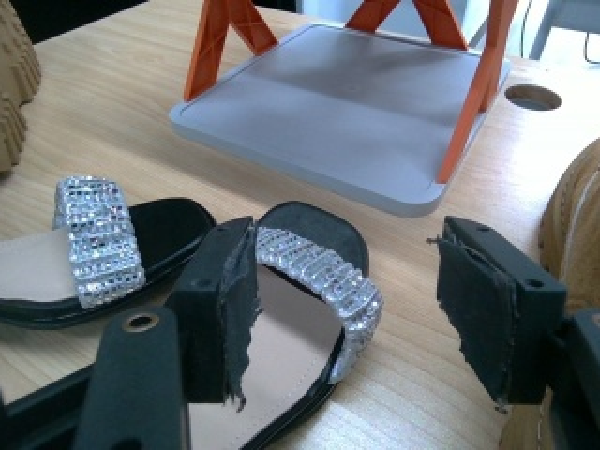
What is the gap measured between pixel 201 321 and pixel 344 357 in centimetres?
12.2

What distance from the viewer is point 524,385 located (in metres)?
0.08

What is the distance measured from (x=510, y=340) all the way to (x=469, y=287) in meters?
0.02

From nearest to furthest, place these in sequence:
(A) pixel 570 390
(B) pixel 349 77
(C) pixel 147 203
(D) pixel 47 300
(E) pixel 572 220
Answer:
(A) pixel 570 390, (E) pixel 572 220, (D) pixel 47 300, (C) pixel 147 203, (B) pixel 349 77

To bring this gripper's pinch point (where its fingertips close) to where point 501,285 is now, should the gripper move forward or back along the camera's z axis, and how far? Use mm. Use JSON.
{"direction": "back", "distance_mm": 36}

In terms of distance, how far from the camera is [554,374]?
0.232 feet

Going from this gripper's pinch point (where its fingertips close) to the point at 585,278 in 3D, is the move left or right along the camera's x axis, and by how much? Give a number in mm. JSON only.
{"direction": "right", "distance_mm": 73}

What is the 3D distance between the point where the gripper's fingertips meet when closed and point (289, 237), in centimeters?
9.2

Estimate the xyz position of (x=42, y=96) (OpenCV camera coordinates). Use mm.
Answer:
(-257, -128, 412)

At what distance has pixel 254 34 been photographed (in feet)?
1.35

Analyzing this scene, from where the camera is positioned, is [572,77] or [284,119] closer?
[284,119]

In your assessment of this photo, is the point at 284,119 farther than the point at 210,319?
Yes

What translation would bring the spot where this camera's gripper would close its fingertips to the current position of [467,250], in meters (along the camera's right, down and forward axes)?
(0.025, -0.003, -0.021)

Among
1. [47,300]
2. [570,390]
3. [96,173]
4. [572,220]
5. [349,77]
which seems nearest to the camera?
[570,390]

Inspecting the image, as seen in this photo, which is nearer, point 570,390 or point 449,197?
point 570,390

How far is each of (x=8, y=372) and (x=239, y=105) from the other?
255mm

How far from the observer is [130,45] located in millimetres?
490

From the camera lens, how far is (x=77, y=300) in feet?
0.68

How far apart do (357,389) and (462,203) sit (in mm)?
152

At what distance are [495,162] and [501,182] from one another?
0.02 metres

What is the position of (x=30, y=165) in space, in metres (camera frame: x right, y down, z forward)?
(-0.215, -0.047, 0.330)

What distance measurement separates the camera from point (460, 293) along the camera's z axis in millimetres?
93

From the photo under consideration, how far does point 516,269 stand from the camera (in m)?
0.08

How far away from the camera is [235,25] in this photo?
1.270ft

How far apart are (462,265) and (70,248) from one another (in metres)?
0.20

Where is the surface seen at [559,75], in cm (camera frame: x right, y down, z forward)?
(26.3, -15.1, 40.1)

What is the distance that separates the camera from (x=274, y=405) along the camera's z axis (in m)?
0.18
